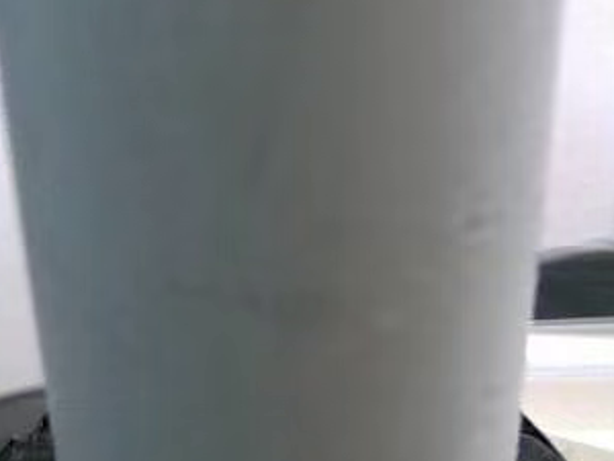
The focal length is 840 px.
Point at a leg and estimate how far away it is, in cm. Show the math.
Pixel: (273, 261)
Edges: (41, 344), (524, 344)
Apparent span = 524 - 41 = 483 px
Actual span ≈ 3.3 cm
Distance = focal length × actual span / apparent span = 840 × 3.3 / 483 = 5.7 cm
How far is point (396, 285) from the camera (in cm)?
5.3
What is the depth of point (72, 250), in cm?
5.5
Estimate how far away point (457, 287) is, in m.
0.054
